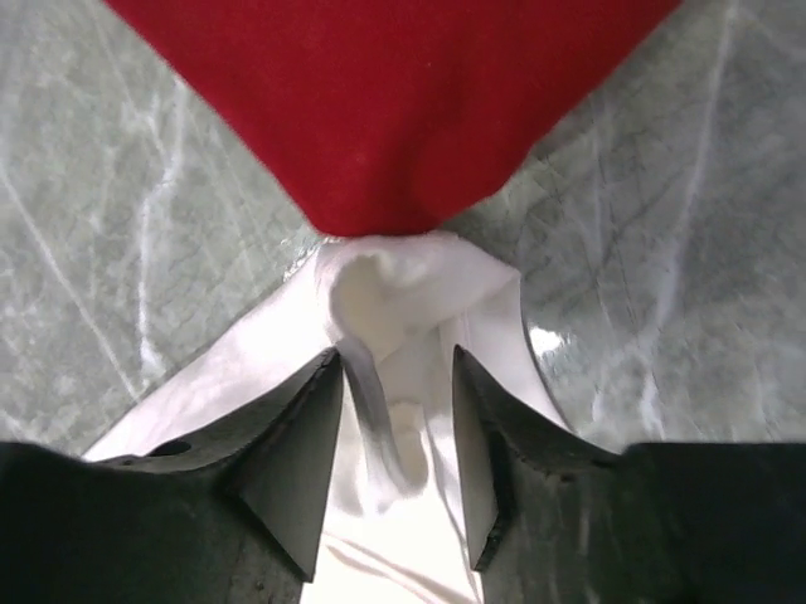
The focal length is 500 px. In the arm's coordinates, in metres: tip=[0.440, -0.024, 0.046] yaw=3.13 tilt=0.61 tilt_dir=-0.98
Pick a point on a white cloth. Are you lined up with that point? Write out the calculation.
White cloth: at (396, 301)
Where the gripper would land, going straight down: (412, 341)
Gap right in the picture ≈ -0.003 m
Gap up in the picture ≈ 0.016 m
Picture right, in the arm's axes = (cos(yaw), sin(yaw)) = (cos(3.13), sin(3.13)) = (-1.000, 0.012)
Picture up, in the arm's axes = (-sin(yaw), cos(yaw)) = (-0.012, -1.000)
Move = gap right · picture right + gap up · picture up = -0.003 · (-1.000, 0.012) + 0.016 · (-0.012, -1.000) = (0.003, -0.016) m
Target = tip + move = (0.440, -0.024) + (0.003, -0.016) = (0.443, -0.040) m
Length of the move = √(0.003² + (-0.016)²) = 0.016 m
Lined up (within 0.02 m)? 0.016 < 0.02, so yes
